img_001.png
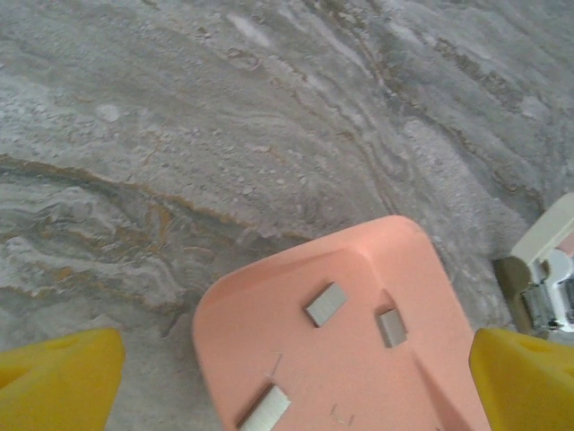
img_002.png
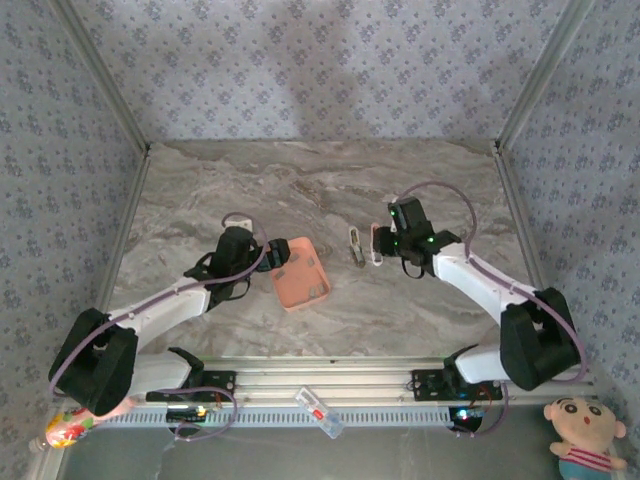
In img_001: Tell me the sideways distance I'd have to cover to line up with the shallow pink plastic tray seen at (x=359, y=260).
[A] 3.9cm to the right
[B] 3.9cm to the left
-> A
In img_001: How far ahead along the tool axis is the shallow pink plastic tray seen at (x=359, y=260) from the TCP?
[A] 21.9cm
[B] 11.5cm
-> B
